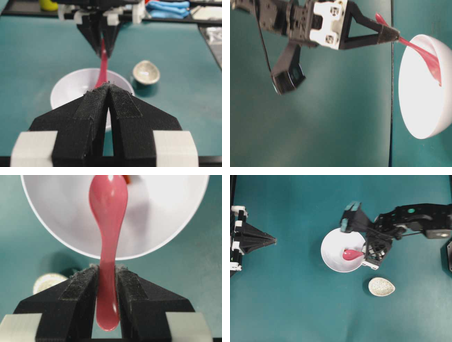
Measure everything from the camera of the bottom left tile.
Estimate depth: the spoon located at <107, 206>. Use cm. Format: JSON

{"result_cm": 17.0}

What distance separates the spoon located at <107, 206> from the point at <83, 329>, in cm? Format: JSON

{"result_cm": 9.9}

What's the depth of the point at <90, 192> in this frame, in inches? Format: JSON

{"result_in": 7.0}

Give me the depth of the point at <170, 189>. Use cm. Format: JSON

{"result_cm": 20.2}

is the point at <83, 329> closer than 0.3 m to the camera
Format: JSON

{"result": true}

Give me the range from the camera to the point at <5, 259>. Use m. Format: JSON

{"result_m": 0.302}

